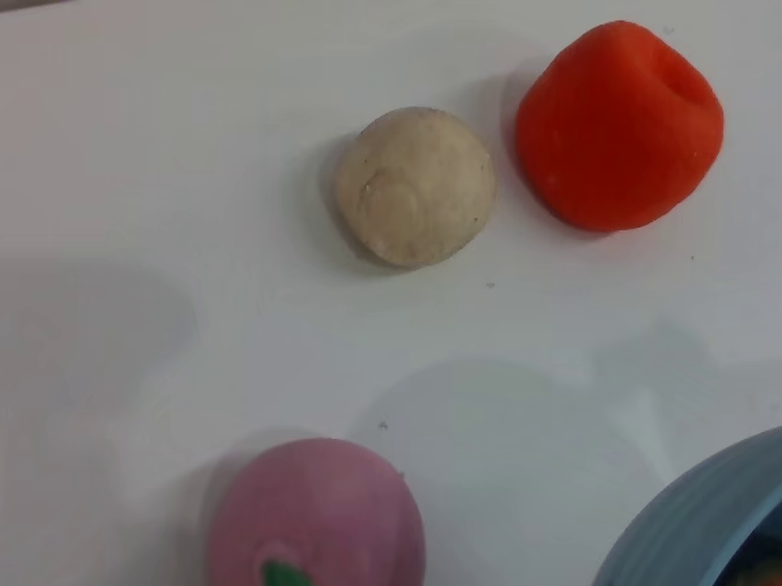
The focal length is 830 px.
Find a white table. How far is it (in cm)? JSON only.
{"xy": [135, 162], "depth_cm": 29.8}
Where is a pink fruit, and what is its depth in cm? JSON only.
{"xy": [316, 549], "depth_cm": 21.9}
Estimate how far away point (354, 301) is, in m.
0.31
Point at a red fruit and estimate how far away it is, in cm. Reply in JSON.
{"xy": [623, 123], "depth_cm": 31.9}
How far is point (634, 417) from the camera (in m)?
0.33
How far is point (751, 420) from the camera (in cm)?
34.9
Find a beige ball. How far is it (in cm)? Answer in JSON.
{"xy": [413, 184], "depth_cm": 28.4}
